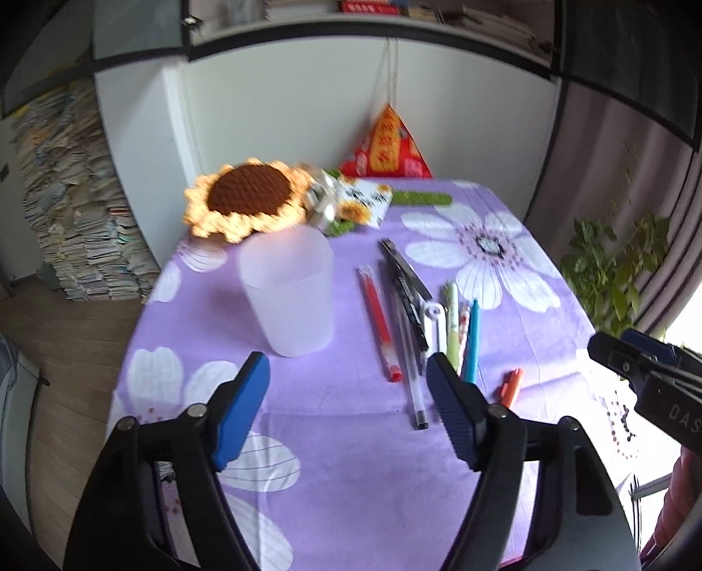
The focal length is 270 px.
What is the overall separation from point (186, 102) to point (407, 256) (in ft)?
2.16

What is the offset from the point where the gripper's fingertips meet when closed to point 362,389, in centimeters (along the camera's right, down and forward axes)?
(0.9, 5.3, 8.8)

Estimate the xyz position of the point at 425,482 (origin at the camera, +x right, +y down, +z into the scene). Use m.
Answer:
(0.056, 0.150, 0.161)

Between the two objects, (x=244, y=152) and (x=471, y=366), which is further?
(x=244, y=152)

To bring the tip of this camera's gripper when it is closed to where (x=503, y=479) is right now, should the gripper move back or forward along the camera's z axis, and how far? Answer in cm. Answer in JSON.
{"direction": "back", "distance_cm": 8.5}

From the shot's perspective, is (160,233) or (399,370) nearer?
(399,370)

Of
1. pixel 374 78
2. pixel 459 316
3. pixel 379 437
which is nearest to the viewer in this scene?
pixel 379 437

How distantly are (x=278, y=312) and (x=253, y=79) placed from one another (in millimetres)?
603

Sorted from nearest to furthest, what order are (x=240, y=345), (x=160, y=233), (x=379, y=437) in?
(x=379, y=437)
(x=240, y=345)
(x=160, y=233)

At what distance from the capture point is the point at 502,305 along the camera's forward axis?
0.930 feet

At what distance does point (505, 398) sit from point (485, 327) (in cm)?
8.5

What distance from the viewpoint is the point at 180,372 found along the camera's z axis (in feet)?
0.71

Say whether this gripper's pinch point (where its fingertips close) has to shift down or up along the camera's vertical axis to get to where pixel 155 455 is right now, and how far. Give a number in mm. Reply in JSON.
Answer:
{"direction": "down", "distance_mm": 17}

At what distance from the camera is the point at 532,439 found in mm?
61

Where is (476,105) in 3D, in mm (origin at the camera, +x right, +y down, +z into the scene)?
(333, -489, 548)

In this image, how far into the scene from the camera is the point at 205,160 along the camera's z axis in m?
0.59

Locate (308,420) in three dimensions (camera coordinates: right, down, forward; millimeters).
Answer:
(-36, 108, 198)

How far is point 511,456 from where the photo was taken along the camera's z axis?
2.03 inches

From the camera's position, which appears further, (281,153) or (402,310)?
(281,153)

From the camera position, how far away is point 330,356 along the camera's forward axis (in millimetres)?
241

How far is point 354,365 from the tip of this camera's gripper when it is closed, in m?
0.11

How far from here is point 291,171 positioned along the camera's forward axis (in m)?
0.41

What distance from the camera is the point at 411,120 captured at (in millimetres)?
584

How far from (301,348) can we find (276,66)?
2.024 ft

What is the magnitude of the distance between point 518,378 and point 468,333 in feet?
0.23

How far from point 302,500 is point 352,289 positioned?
21.8 cm

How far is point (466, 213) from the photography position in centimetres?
41.7
